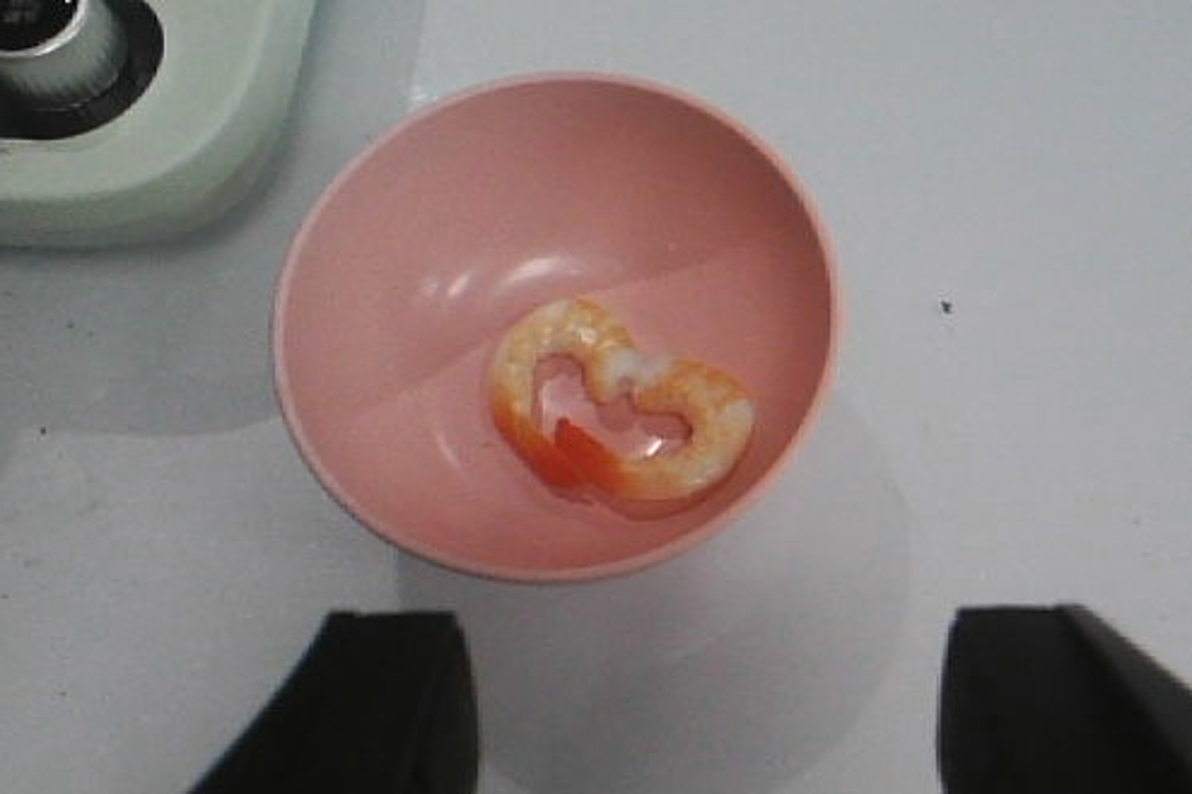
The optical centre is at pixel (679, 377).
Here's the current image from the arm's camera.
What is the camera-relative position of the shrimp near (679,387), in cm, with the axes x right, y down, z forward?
(0.0, 0.3, 31.8)
